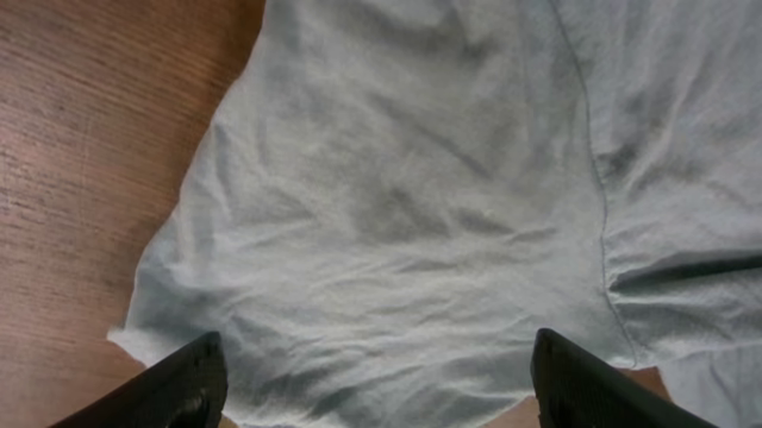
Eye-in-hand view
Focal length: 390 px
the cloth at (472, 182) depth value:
12.7 cm
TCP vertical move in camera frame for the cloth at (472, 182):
up
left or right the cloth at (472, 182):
right
